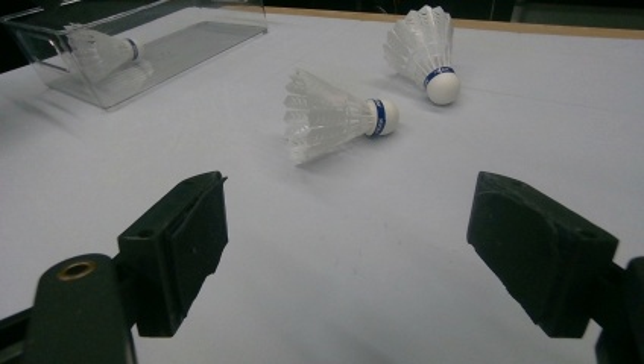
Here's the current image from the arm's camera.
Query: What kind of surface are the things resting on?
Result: A flat white tabletop or covering
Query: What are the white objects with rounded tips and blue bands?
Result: Badminton shuttlecocks
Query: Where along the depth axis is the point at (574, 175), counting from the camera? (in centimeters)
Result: 20
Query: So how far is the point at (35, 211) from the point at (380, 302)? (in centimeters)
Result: 23
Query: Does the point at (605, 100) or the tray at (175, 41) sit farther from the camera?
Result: tray at (175, 41)
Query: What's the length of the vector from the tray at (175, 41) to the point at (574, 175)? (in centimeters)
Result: 38
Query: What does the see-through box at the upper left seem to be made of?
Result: It seems to be made of clear plastic.
